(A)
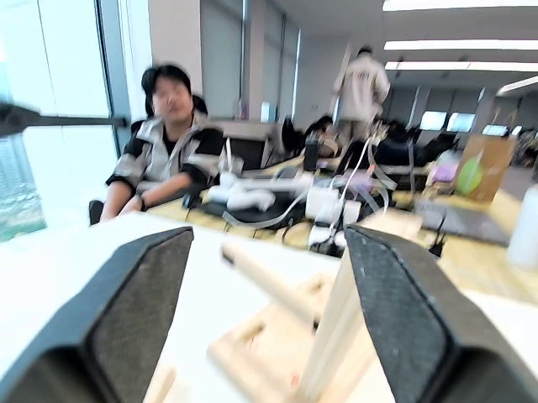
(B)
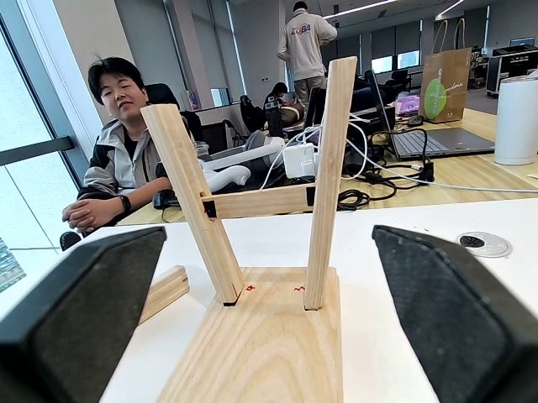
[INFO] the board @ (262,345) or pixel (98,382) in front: pixel (98,382)
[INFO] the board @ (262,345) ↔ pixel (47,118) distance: 181.9 cm
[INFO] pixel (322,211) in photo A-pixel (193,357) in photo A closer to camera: pixel (193,357) in photo A
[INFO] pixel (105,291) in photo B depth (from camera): 6.6 cm
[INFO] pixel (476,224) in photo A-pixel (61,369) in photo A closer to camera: pixel (61,369) in photo A
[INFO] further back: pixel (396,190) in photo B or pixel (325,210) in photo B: pixel (396,190) in photo B
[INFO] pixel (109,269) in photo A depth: 6.5 cm
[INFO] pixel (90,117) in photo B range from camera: 133.7 cm
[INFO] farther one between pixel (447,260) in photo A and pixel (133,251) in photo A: pixel (447,260) in photo A
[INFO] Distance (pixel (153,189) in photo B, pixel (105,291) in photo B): 99.1 cm
